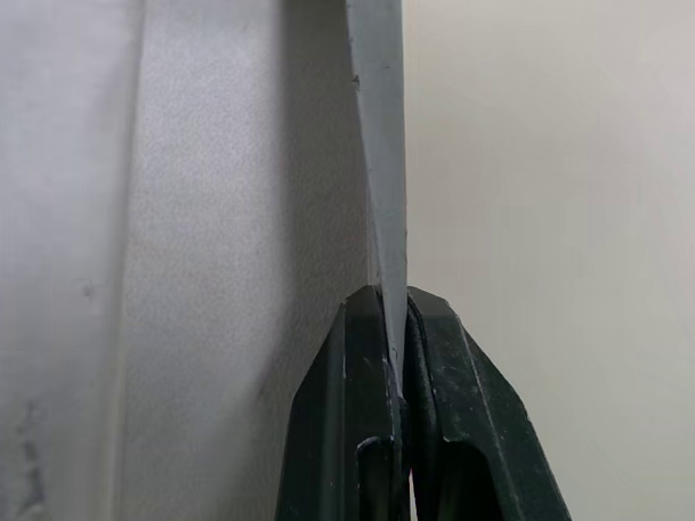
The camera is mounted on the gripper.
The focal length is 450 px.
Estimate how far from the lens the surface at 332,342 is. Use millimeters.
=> 73 millimeters.
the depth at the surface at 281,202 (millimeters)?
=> 105 millimeters.
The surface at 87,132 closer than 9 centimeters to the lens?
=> No.
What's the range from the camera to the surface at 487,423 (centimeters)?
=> 6.0 centimeters.
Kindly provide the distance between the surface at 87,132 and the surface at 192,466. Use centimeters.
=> 8.4 centimeters.
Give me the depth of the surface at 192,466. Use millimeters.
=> 85 millimeters.
